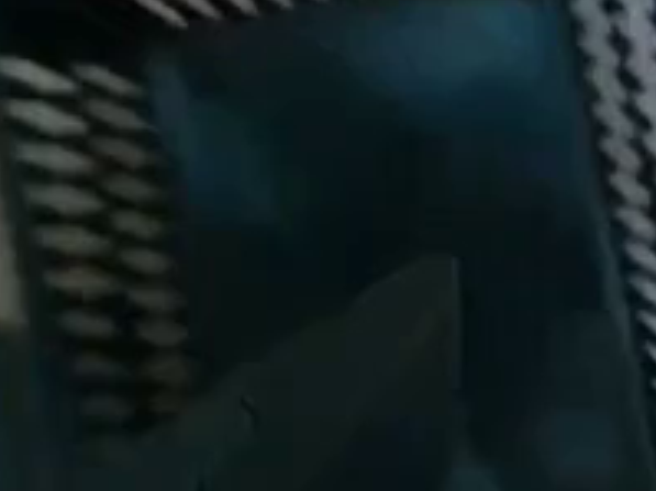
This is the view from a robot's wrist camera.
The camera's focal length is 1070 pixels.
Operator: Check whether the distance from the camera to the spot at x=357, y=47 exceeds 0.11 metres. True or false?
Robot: True
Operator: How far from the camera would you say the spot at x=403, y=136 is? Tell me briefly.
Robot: 0.224 metres, roughly.
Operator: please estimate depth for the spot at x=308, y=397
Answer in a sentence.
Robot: The spot at x=308, y=397 sits about 0.077 metres away.
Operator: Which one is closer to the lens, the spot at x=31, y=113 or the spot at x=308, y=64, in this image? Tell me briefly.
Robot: The spot at x=31, y=113.
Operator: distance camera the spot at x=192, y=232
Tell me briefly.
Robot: 0.231 metres.
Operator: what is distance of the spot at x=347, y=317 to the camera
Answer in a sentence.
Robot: It's roughly 0.092 metres from the lens.
